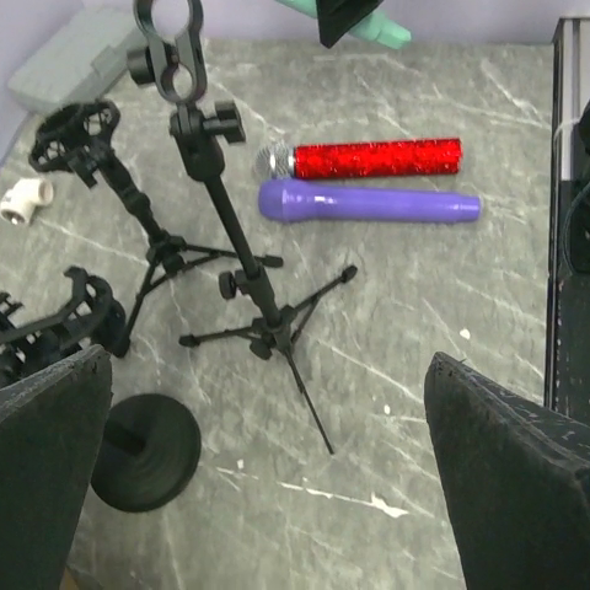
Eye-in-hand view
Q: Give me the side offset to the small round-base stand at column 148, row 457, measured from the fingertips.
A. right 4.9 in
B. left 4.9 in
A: B
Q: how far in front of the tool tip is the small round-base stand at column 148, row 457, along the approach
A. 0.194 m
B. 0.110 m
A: B
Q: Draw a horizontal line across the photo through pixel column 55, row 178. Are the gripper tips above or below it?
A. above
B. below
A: B
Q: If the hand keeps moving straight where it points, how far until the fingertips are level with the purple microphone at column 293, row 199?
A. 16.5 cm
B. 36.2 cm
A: B
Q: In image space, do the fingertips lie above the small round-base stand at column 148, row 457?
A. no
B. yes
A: B
